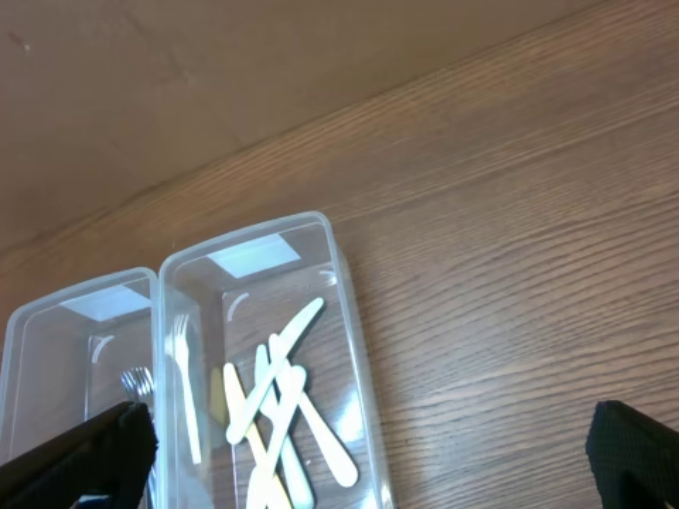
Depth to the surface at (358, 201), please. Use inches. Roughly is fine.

Estimated at 22 inches.

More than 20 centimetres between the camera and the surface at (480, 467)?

yes

